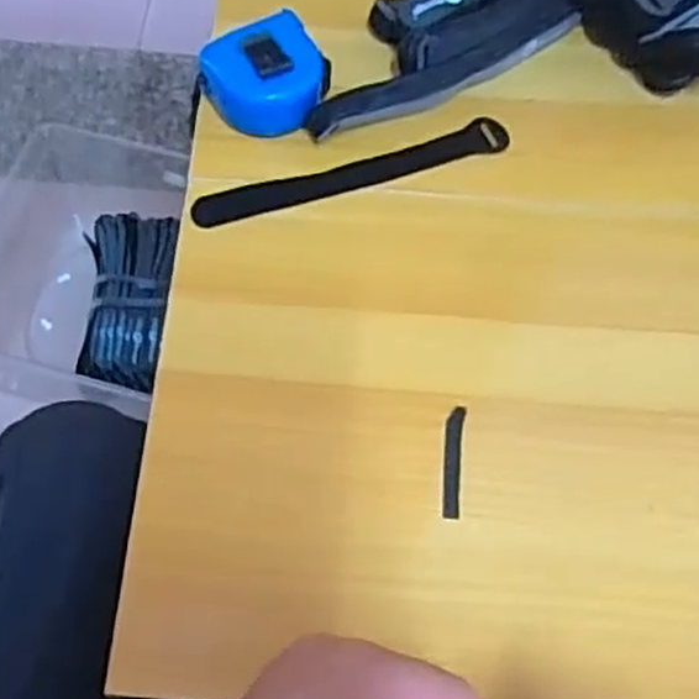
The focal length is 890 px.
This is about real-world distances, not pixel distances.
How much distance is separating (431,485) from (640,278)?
19.0 cm

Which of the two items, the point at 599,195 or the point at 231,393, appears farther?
the point at 599,195

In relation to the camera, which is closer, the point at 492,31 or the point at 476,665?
the point at 476,665

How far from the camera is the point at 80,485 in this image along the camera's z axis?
1.446ft

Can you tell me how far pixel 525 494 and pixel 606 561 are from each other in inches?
1.96

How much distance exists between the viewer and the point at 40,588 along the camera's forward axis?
42.0 cm

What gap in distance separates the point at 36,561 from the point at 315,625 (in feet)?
0.470

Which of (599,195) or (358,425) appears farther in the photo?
(599,195)

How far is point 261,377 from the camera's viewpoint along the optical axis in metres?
0.474

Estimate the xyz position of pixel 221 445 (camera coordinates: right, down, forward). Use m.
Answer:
(-0.066, 0.049, 0.451)

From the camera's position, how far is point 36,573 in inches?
16.74

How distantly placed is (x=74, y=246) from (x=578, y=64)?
69.8cm

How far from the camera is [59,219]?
109.7 cm

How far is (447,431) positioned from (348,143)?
0.192m

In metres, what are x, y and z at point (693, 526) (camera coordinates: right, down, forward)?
(0.171, 0.089, 0.453)

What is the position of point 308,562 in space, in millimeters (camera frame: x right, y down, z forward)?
(-20, 103, 424)

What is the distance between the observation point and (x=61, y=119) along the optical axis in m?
1.198

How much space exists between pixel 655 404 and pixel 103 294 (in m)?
0.653

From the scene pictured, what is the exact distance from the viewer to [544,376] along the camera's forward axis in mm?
483

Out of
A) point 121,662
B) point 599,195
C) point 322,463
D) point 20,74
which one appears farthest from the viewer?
point 20,74

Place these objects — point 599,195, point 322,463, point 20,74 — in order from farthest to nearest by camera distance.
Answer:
point 20,74 → point 599,195 → point 322,463

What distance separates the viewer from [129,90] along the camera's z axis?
1.229 metres

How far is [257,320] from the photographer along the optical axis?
489 mm
